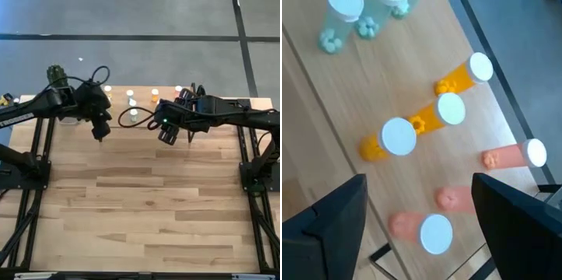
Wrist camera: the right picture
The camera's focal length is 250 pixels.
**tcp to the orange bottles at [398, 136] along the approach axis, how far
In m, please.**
Around 0.068 meters.

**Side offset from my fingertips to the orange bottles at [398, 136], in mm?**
Left by 12 millimeters.

